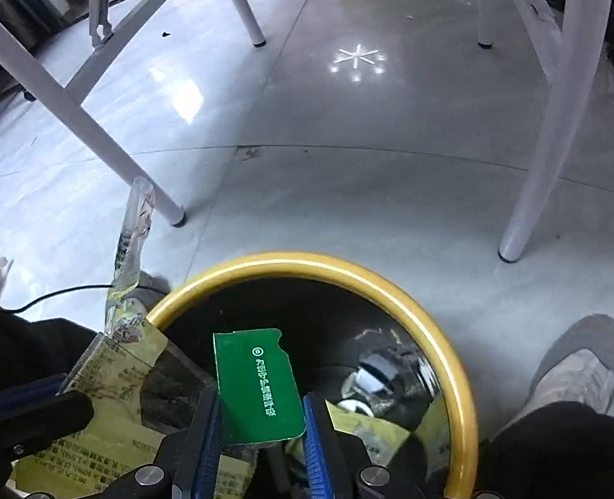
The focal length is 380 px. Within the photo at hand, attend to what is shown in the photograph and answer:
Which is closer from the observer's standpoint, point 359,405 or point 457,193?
point 359,405

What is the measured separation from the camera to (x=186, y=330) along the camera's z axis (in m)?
0.254

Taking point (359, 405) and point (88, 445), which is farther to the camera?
point (359, 405)

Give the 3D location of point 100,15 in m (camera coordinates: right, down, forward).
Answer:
(-0.235, -0.298, 0.348)

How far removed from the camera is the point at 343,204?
0.537m

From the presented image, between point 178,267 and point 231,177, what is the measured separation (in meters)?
0.174

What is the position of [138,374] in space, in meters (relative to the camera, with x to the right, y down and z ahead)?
(-0.069, 0.050, 0.140)

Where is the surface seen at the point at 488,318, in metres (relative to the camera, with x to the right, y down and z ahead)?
(0.221, 0.076, 0.418)

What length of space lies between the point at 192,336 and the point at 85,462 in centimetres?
15.1

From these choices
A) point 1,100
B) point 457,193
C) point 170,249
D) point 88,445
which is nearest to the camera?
point 88,445

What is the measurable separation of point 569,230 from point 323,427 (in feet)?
1.669

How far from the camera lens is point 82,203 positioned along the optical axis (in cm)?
70.3

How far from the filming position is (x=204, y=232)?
575mm

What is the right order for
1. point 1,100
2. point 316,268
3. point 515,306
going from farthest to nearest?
point 1,100 > point 515,306 > point 316,268

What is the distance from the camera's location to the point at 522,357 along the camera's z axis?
38.6cm

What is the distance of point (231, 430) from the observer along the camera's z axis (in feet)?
0.331

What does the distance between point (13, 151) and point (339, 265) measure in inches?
51.54

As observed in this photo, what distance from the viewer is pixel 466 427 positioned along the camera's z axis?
16.4 cm

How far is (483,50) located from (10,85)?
1.923 meters

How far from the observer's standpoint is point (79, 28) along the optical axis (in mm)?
1445

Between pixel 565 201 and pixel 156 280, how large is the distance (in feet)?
2.026

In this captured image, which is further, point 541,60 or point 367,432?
point 367,432

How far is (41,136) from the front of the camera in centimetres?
94.0
